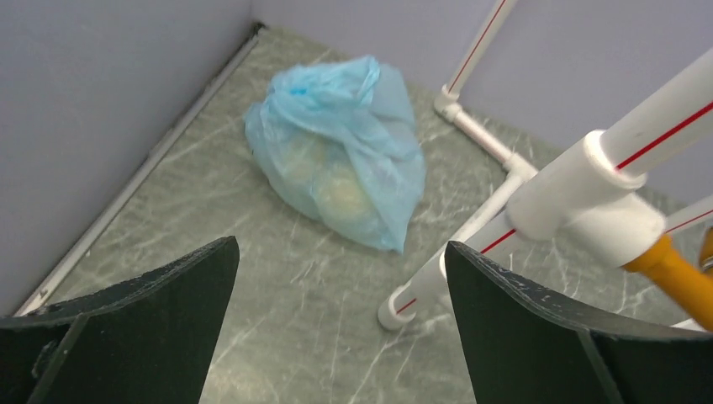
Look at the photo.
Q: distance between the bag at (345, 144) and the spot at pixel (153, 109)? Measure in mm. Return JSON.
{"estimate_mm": 273}
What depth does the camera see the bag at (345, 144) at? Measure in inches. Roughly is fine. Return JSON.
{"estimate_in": 15}
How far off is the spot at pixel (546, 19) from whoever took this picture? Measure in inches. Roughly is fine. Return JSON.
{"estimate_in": 22}
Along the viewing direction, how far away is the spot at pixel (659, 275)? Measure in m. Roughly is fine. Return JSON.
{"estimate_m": 0.18}
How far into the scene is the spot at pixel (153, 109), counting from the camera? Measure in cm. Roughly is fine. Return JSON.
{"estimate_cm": 47}
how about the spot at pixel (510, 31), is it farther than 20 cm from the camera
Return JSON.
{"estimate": true}
